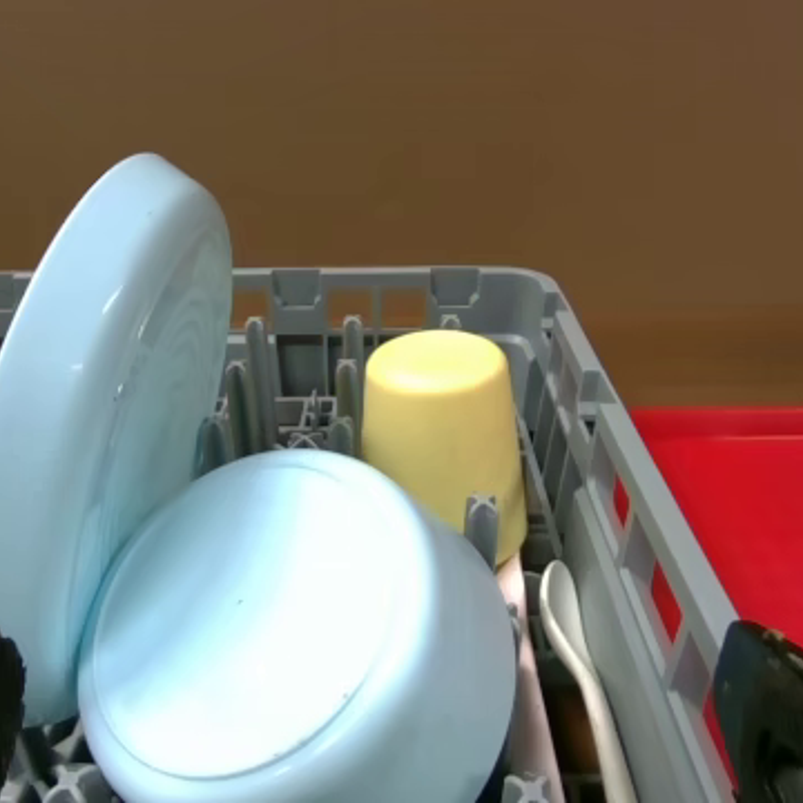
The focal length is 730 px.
(1) Does aligning the hand with the white spoon @ (567, 636) involve moving right? (yes/no)
Solution: yes
(2) How deep is the white spoon @ (567, 636) relative to the fingertips, in the gripper's pointing direction? Answer in a sentence.
Solution: It's 137 mm.
